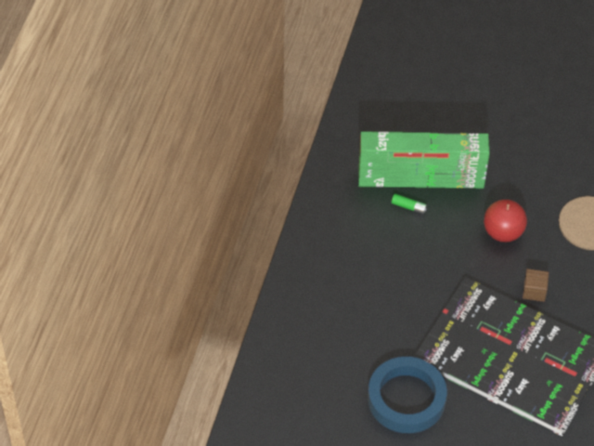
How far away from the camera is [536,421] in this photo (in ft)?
7.98

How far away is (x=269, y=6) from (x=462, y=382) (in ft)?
3.60

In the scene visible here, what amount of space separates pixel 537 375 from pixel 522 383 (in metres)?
0.03

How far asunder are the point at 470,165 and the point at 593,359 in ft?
1.13

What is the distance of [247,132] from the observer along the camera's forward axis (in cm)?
339.5

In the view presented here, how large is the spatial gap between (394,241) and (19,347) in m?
0.62

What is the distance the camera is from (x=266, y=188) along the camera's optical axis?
3.62 m

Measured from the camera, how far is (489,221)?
101.65 inches

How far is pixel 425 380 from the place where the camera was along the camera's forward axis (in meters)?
2.47

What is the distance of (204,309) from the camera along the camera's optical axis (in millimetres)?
3384

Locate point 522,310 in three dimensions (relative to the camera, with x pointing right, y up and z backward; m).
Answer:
(0.317, -0.123, -2.526)

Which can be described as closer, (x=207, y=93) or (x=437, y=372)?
(x=437, y=372)

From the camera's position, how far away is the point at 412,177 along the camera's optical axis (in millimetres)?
2650

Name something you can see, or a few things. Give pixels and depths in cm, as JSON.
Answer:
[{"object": "box", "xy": [423, 160], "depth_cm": 261.5}]

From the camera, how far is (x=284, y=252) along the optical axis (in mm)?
2596

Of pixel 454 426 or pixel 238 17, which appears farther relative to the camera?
pixel 238 17

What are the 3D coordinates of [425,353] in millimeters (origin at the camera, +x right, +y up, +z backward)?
(178, -180, -2483)

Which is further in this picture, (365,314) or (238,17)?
(238,17)
